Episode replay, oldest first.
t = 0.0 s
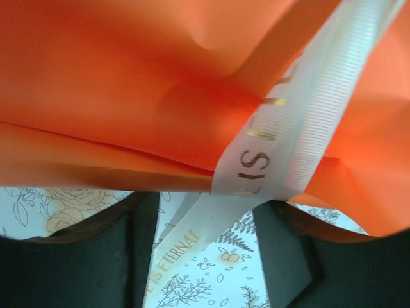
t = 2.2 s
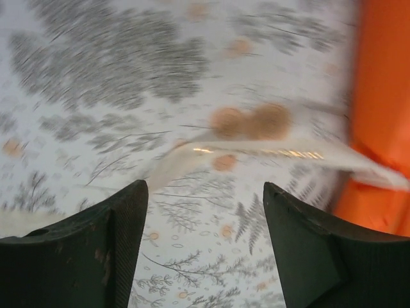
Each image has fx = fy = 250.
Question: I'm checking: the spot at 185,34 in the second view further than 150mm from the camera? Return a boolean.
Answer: True

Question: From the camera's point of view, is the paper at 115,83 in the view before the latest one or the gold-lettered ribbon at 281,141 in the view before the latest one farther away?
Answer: The paper.

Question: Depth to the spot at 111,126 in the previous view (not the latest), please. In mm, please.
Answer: About 125mm.

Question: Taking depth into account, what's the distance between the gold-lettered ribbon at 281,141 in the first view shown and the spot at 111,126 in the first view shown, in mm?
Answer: About 82mm.

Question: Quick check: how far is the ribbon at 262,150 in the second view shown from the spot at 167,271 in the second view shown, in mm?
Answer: About 170mm.

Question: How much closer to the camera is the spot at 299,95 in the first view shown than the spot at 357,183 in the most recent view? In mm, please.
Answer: 160mm.

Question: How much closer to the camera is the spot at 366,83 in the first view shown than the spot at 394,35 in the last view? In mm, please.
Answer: 68mm.

